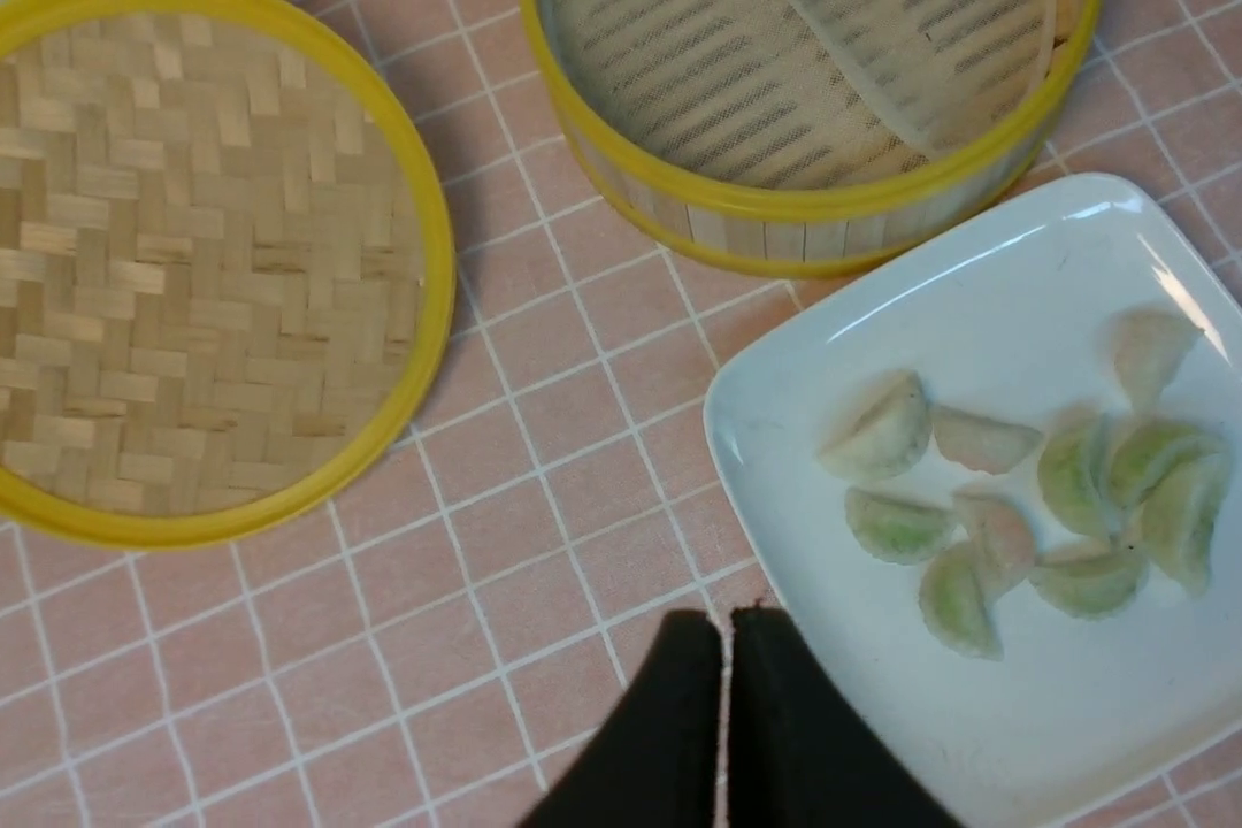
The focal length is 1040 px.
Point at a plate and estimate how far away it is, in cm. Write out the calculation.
Pixel: (1026, 734)
Endpoints: (895, 260), (1208, 744)
Size in pixels = sqrt((1208 - 895)^2 + (744 - 260)^2) = 576 px
Actual size ≈ 24.0 cm
Distance = focal length * actual size / size in pixels = 1040 * 24.0 / 576 = 43.3 cm
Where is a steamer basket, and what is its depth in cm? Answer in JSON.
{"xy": [796, 234], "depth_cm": 45.1}
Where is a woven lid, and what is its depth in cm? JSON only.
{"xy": [193, 228], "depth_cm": 49.3}
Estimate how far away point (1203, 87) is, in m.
0.509
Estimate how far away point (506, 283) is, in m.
0.505
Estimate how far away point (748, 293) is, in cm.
49.5
